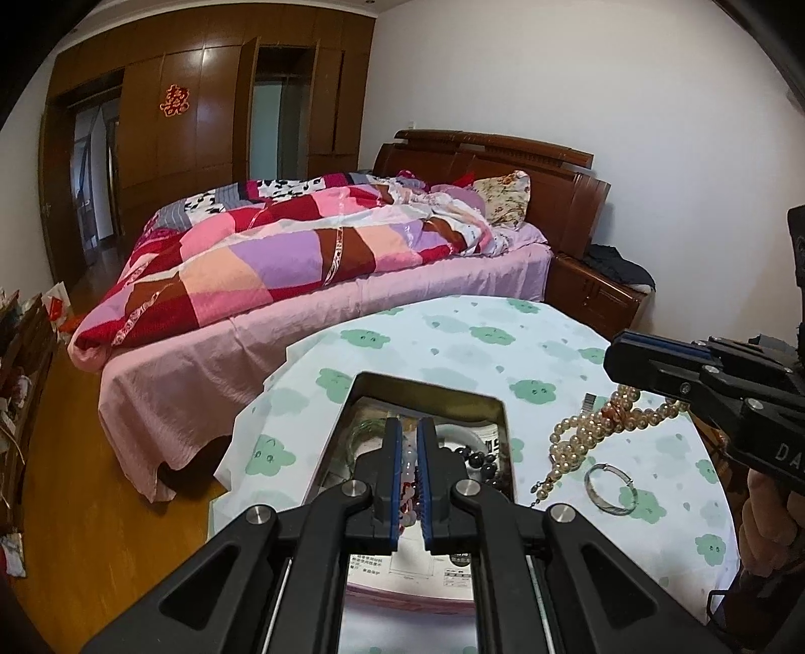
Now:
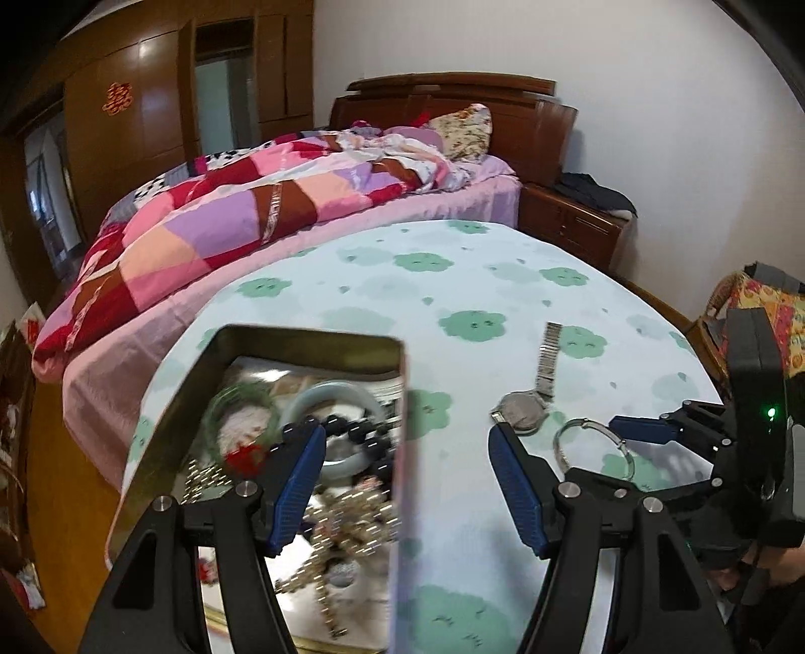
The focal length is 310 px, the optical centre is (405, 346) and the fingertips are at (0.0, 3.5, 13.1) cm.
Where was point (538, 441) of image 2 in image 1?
[576, 475]
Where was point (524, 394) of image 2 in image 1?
[569, 443]
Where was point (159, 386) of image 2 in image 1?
[281, 410]
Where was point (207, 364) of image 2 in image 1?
[347, 401]
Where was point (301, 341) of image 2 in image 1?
[416, 391]
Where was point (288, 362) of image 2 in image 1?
[400, 405]
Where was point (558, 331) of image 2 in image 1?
[593, 400]
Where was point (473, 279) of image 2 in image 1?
[530, 354]
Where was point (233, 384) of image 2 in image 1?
[361, 418]
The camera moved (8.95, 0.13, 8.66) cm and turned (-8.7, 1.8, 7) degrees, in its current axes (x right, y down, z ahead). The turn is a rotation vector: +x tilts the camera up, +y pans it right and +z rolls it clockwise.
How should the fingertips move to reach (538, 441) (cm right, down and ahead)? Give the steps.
Match in image 1: (576, 475)
Lens distortion: too large to triangulate
Estimated depth ≈ 20.2 cm
Right of the camera ≈ 9.6 cm
Down from the camera ≈ 6.9 cm
From the fingertips = (right, down, depth) - fingertips = (9.6, 6.9, 20.2) - (0.0, 3.5, 13.1) = (9.6, 3.4, 7.1) cm
Between the fingers? no
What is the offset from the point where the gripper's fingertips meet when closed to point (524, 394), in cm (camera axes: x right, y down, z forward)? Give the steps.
Match in image 1: (569, 443)
Lens distortion: too large to triangulate
Estimated depth ≈ 22.4 cm
Right of the camera ≈ 9.1 cm
Down from the camera ≈ 3.7 cm
From the fingertips = (right, down, depth) - fingertips = (9.1, 3.7, 22.4) - (0.0, 3.5, 13.1) = (9.1, 0.2, 9.3) cm
Between the fingers? no
